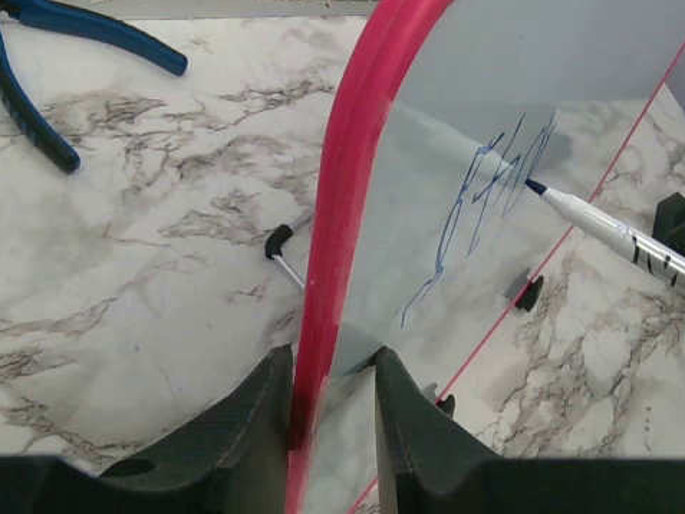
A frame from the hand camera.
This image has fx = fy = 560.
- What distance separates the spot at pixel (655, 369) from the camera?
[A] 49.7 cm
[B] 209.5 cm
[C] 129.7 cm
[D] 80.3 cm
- [A]
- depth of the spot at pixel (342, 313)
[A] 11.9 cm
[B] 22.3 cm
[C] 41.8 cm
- [A]
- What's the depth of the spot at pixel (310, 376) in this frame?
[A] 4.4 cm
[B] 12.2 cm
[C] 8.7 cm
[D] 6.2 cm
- [B]
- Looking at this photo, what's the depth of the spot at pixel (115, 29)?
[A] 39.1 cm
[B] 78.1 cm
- [A]
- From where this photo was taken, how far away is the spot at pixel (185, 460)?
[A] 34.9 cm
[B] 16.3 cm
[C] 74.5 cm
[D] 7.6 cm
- [D]
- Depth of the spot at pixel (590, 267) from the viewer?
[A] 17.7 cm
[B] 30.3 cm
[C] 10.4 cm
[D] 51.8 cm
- [D]
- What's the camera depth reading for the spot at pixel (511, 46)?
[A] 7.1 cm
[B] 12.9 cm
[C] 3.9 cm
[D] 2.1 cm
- [B]
